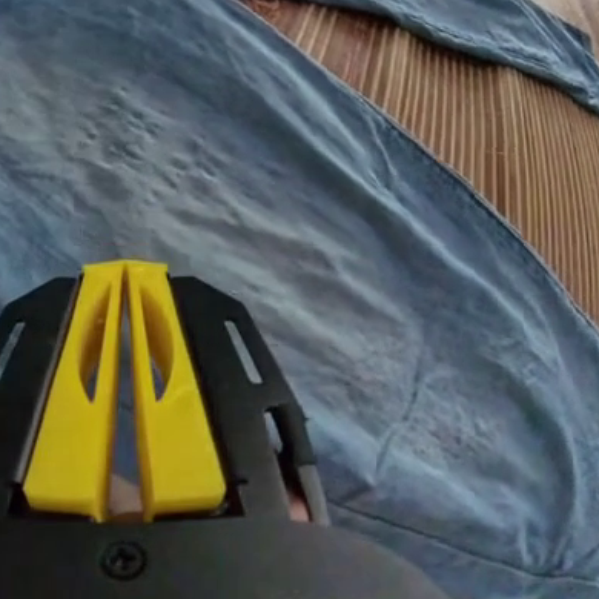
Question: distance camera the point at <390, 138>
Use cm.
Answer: 34.3 centimetres.

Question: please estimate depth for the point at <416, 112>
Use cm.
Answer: 38.6 centimetres, roughly.

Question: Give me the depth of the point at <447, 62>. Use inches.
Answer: Maybe 17.5 inches.

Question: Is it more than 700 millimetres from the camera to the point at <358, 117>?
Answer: No

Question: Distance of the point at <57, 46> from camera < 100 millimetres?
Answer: No

